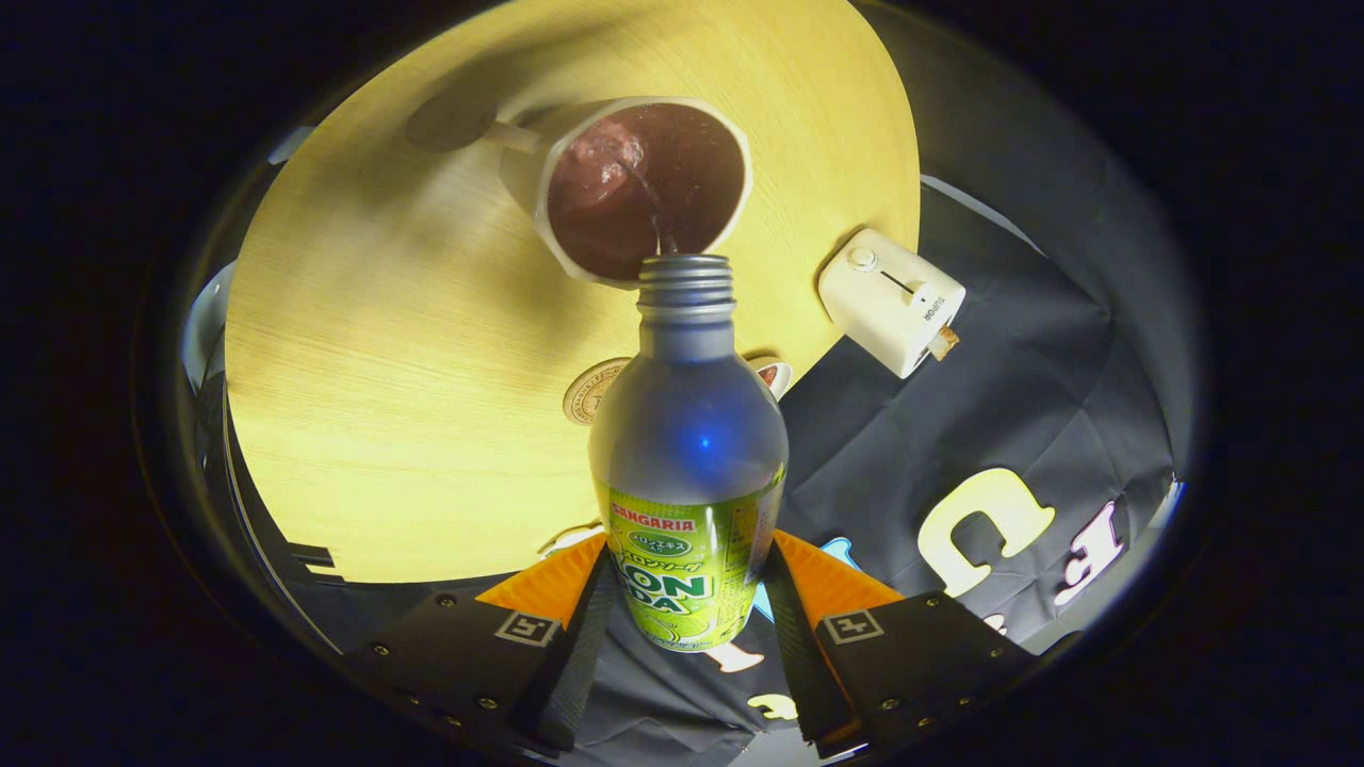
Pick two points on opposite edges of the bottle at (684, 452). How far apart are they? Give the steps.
Actual size ≈ 5.6 cm
Edges: (593, 473), (784, 431)
Size in the image = sqrt((784 - 593)^2 + (473 - 431)^2) = 196 px
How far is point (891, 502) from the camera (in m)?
0.619
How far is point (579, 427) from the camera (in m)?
0.380
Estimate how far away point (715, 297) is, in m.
0.086
